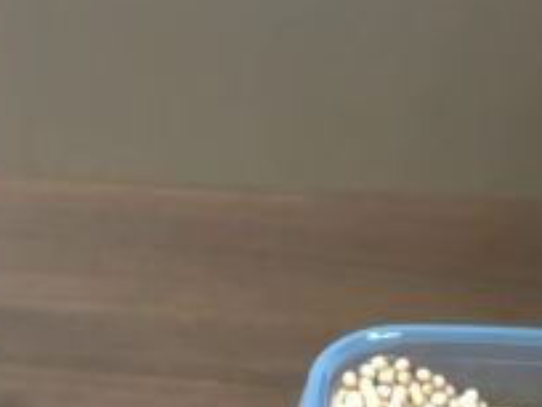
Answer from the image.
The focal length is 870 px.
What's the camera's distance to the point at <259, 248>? about 21.8 inches
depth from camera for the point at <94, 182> about 25.4 inches
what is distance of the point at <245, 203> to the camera about 24.3 inches
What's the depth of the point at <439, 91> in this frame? about 23.7 inches
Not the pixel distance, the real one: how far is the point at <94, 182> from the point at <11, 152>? about 2.5 inches
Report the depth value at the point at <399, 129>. about 24.2 inches
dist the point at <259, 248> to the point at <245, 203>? about 2.8 inches
